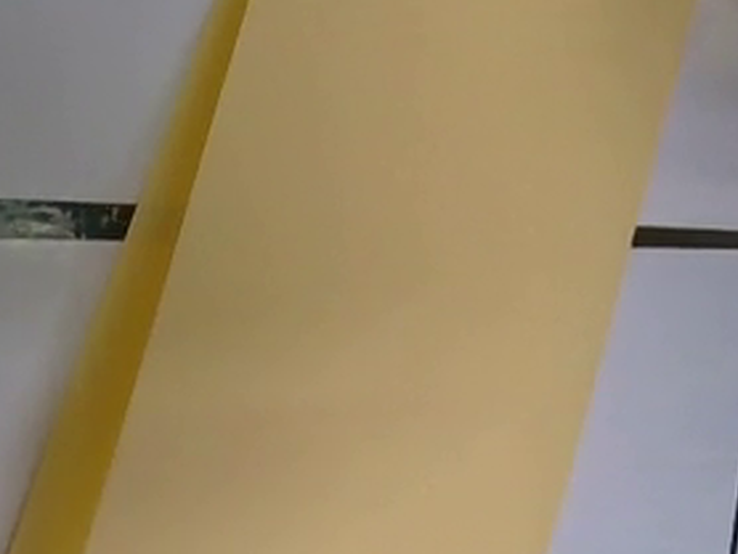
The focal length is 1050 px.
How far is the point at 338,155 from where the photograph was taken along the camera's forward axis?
0.445 ft

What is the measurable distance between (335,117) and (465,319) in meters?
0.041

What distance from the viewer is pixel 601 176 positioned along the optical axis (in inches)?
7.18

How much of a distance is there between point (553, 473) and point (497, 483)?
16 millimetres

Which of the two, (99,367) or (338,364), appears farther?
(338,364)

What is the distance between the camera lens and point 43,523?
4.33 inches

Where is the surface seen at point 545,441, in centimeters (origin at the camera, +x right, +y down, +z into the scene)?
(3.0, 2.8, 18.1)

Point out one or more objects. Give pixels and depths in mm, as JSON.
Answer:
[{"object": "two-layer rectangle", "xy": [404, 255], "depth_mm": 148}]

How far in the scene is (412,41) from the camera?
144 mm

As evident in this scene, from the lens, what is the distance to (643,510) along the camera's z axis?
0.692 ft

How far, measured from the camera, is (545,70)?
16.6 cm

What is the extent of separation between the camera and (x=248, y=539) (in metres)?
0.132

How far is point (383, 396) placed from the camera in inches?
5.83

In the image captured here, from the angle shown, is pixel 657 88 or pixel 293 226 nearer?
pixel 293 226

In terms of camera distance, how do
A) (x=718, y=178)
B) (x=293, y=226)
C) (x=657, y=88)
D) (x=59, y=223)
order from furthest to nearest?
(x=718, y=178)
(x=657, y=88)
(x=293, y=226)
(x=59, y=223)

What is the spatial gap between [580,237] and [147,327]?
0.289ft

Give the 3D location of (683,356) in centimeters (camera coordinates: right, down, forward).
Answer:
(6.3, 1.6, 21.4)
